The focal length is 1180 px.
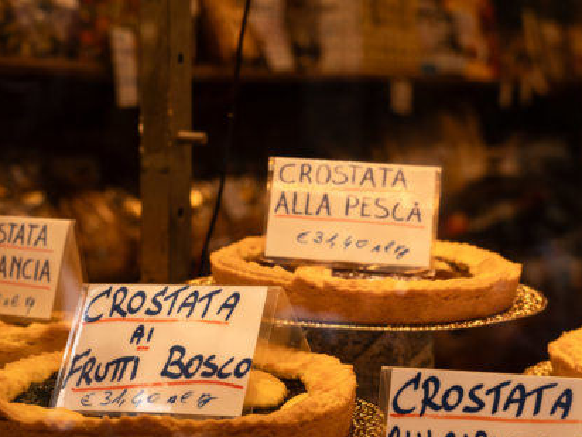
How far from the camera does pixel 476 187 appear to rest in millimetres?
3524

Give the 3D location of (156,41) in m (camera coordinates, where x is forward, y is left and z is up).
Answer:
(1.47, 0.17, 0.22)

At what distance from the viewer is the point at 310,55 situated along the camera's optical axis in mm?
2808

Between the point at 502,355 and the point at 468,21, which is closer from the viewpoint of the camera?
the point at 502,355

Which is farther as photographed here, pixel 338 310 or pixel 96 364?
pixel 338 310

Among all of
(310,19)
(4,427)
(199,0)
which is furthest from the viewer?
(310,19)

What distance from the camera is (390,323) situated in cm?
125

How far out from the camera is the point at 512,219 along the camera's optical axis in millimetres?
3591

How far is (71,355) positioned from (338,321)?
32 cm

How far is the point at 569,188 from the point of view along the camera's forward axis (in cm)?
417

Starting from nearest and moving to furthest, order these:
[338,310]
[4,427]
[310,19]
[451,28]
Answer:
[4,427]
[338,310]
[310,19]
[451,28]

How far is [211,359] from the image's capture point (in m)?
1.00

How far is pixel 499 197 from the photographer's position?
3653 millimetres

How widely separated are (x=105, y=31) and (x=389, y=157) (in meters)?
1.06

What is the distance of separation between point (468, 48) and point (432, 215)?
228 centimetres

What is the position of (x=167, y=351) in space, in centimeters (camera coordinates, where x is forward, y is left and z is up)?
(101, 11, -11)

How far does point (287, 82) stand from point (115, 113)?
52cm

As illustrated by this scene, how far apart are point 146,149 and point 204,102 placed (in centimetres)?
20

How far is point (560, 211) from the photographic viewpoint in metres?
4.03

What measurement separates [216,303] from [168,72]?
523mm

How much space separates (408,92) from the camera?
3233 millimetres

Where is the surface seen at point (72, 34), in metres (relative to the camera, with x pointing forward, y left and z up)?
(2.30, 0.42, 0.36)

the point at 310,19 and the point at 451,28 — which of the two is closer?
the point at 310,19
